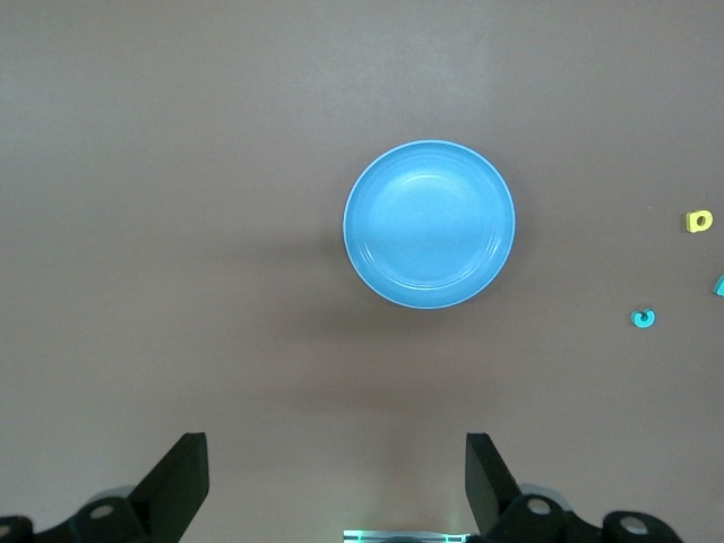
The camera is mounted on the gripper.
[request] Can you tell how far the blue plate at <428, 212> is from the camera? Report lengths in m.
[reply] 0.519 m
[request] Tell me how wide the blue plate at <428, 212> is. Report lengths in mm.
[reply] 195 mm
